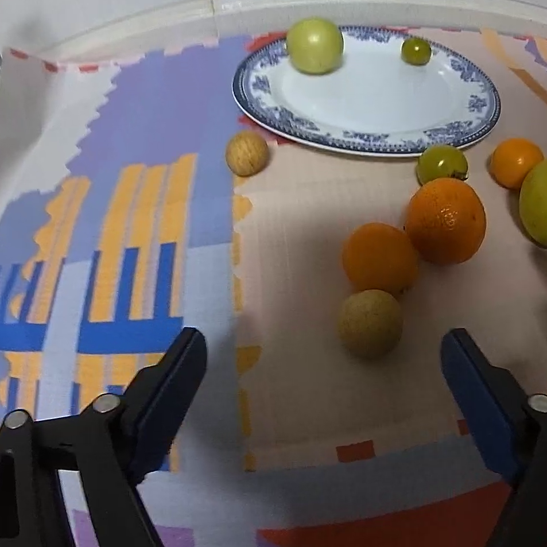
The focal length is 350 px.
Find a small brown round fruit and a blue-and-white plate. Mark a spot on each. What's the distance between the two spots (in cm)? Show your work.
Small brown round fruit: pixel (371, 321), depth ≈ 12.9 cm
Blue-and-white plate: pixel (383, 106), depth ≈ 25.2 cm
Gap across the image ≈ 13.4 cm
Depth gap = 25.2 - 12.9 = 12.3 cm
Total distance = √(gap across the image² + depth gap²) = √(13.4² + 12.3²) = 18.2 cm
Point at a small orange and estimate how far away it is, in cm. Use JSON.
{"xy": [443, 217], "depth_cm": 14.8}
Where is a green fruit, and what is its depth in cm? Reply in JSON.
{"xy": [441, 160], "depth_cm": 18.4}
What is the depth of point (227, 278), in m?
0.17
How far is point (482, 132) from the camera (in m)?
0.22
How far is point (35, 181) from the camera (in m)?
0.22
